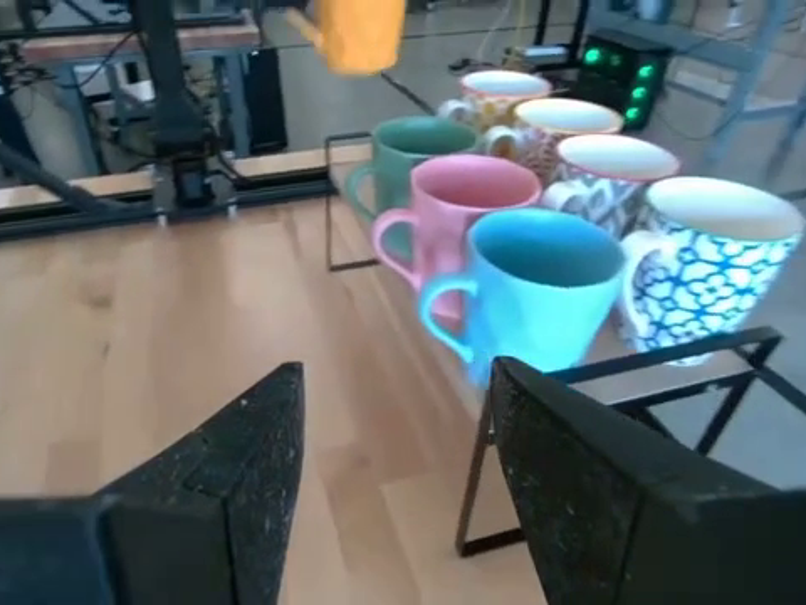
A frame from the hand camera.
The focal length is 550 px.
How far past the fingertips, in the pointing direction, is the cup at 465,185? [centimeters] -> About 31.1 cm.
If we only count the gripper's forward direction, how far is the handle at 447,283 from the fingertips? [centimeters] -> About 19.9 cm.
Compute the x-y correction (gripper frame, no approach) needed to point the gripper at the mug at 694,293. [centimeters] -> 20.2 cm right, 5.4 cm down.
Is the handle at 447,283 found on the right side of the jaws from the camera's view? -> Yes.
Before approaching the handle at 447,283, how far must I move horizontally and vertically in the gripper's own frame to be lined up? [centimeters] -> 5.0 cm right, 4.3 cm down.
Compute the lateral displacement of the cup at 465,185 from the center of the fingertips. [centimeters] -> 8.2 cm right.
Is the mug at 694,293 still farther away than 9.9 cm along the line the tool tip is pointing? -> Yes.
